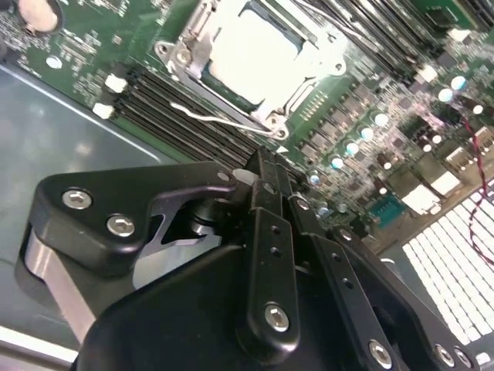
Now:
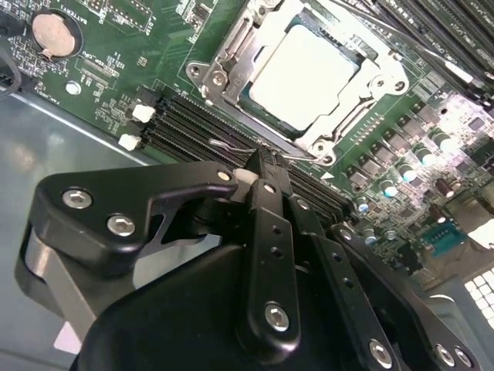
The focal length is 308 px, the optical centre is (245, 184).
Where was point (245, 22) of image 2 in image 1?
[204, 6]
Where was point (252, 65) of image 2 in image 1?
[211, 44]
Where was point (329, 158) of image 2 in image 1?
[283, 133]
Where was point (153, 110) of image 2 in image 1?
[125, 82]
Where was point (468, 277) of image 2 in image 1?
[406, 241]
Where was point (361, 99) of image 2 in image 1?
[306, 78]
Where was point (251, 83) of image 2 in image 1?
[211, 60]
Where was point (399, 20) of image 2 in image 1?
[332, 10]
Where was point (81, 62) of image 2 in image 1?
[62, 38]
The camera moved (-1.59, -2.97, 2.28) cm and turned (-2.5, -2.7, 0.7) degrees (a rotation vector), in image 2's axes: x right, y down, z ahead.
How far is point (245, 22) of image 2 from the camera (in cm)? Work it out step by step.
In image 1: (204, 6)
Lens distortion: small
With the camera's turn undone = (204, 6) rotated by (2.5, 2.7, -0.7) degrees = (216, -11)
Shift in y = -11 - 22 = -33 px
Pixels from centre = -11 - 184 = -195 px
Depth = (focal length × move down - pixels from centre × move ahead) / shift = (308 × (-2.97) - (-195) × 2.28) / (-33) = (-914.76 - (-444.6)) / (-33) = -470.16 / (-33) = 14.2 cm
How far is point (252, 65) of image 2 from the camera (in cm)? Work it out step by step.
In image 1: (211, 44)
Lens distortion: small
With the camera's turn undone = (211, 44) rotated by (2.5, 2.7, -0.7) degrees = (223, 28)
Shift in y = 28 - 65 = -37 px
Pixels from centre = 28 - 184 = -156 px
Depth = (focal length × move down - pixels from centre × move ahead) / shift = (308 × (-2.97) - (-156) × 2.28) / (-37) = (-914.76 - (-355.68)) / (-37) = -559.08 / (-37) = 15.1 cm
